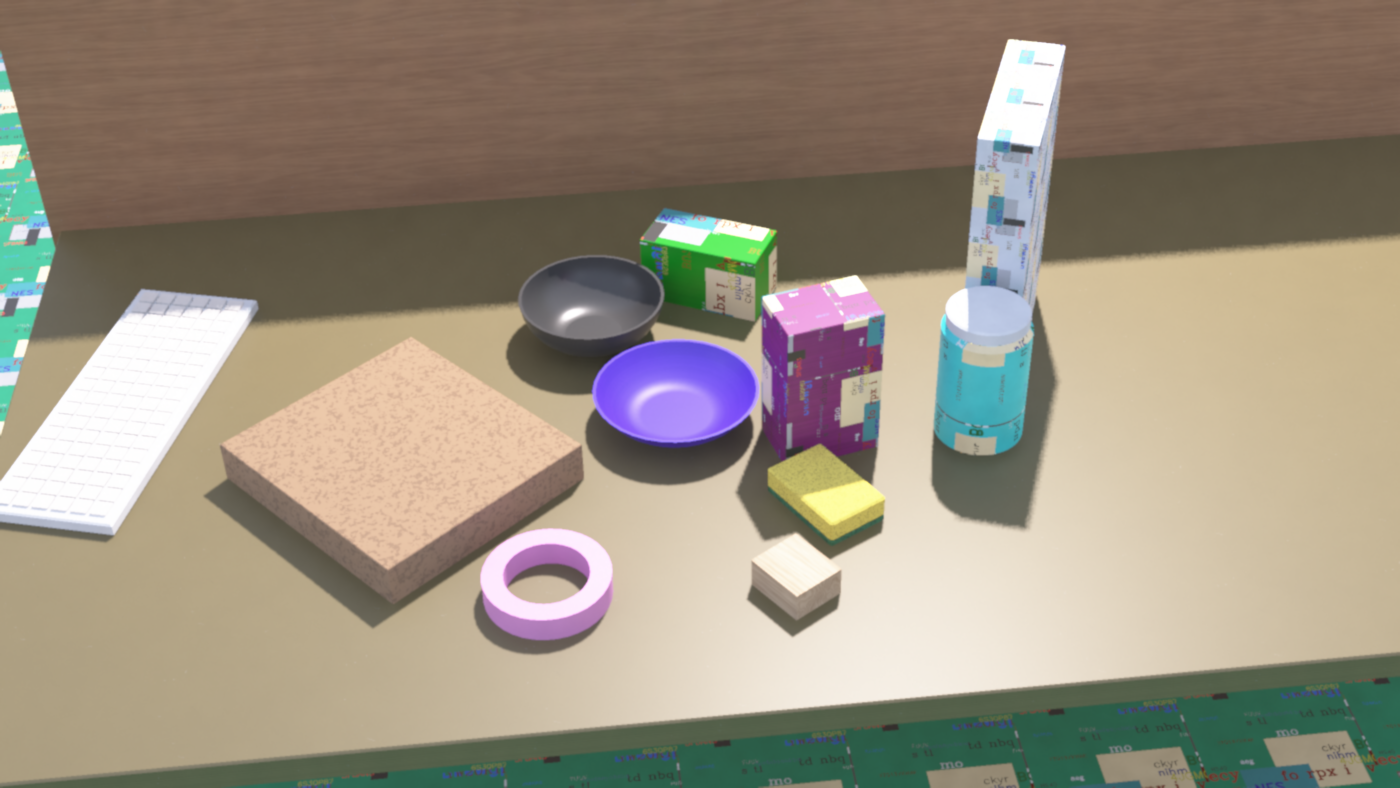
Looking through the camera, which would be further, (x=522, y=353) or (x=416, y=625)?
(x=522, y=353)

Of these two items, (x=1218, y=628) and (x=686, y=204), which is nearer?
(x=1218, y=628)

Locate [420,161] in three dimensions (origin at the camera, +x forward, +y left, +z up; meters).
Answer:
(2.097, 0.314, 0.261)

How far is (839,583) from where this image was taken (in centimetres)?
161.6

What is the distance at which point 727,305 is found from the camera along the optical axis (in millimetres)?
1943

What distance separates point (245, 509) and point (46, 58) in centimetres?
58.9

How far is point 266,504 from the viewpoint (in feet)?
5.65

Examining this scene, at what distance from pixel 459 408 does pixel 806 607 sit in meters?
0.40

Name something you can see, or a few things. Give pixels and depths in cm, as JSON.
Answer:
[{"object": "box", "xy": [711, 263], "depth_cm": 191.8}]

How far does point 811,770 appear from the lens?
7.426 ft

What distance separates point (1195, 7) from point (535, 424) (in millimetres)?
907

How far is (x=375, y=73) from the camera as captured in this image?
202.4cm

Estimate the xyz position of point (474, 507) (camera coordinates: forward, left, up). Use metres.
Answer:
(1.658, 0.200, -0.101)

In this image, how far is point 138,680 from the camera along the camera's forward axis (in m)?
1.56

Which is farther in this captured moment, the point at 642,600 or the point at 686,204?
the point at 686,204

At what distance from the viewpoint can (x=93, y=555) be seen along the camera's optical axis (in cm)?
167.9

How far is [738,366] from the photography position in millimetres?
1834

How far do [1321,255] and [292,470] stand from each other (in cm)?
111.4
